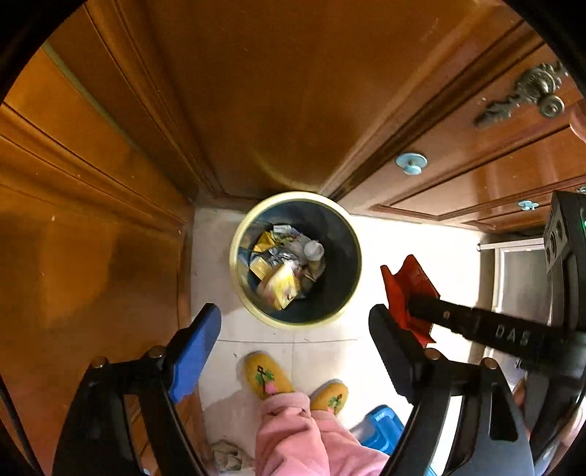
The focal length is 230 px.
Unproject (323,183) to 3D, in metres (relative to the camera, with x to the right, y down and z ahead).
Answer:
(0.051, -0.103, 0.351)

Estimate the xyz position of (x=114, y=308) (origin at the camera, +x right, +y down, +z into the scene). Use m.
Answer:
(-0.211, 0.071, 0.201)

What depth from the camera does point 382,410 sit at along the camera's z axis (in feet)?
2.007

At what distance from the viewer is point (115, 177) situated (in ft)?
0.608

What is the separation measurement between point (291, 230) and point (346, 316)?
0.981 ft

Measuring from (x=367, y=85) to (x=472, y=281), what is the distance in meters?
0.960

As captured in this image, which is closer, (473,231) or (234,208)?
(234,208)

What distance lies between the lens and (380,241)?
2.156 feet

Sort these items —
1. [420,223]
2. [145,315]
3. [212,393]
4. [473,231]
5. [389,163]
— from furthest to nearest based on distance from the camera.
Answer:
[473,231], [420,223], [212,393], [145,315], [389,163]

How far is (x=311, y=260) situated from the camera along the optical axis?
1.789 ft

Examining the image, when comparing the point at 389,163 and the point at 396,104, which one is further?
the point at 389,163

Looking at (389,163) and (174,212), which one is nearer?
(389,163)

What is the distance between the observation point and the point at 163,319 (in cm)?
35.2

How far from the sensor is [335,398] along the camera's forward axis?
22.24 inches

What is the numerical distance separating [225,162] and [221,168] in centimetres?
2.7

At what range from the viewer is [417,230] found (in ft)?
2.239

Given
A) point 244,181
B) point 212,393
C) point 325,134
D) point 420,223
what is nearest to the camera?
point 325,134

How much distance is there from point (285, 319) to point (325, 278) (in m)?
0.181

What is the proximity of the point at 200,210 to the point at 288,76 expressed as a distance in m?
0.504

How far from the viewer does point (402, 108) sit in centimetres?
14.5

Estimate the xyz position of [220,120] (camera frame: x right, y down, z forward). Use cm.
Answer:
(-7.0, -12.6, 18.8)

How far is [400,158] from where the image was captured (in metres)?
0.214

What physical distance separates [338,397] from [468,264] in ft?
2.352
